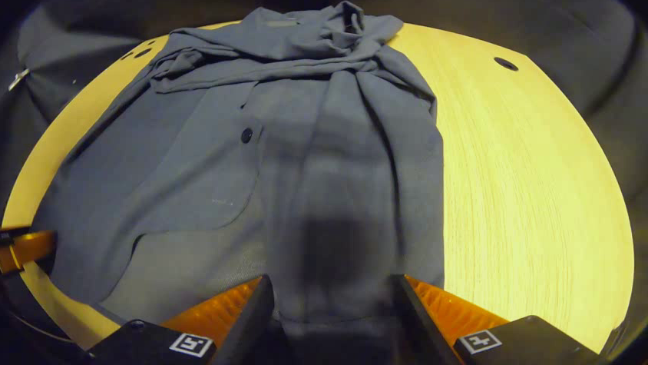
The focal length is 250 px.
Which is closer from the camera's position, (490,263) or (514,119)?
(490,263)

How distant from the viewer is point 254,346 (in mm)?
91

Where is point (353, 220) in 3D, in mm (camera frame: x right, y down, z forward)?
(21, 31, 171)

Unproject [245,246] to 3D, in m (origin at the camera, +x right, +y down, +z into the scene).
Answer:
(-0.056, 0.051, 0.164)

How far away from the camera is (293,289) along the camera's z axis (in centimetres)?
14.5

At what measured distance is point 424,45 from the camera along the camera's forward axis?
0.359 m

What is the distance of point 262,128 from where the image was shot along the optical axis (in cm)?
22.6

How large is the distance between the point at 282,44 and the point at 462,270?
337 mm

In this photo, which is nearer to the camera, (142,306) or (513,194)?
(142,306)

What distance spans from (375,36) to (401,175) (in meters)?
0.241

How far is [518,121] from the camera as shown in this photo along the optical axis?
0.797 feet

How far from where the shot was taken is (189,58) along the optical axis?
0.941ft

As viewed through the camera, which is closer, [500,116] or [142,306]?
[142,306]

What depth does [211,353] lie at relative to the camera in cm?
6.2

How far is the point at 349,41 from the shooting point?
24.0cm

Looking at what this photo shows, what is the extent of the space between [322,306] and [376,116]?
193 millimetres

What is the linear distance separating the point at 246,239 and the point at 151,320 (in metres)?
0.114
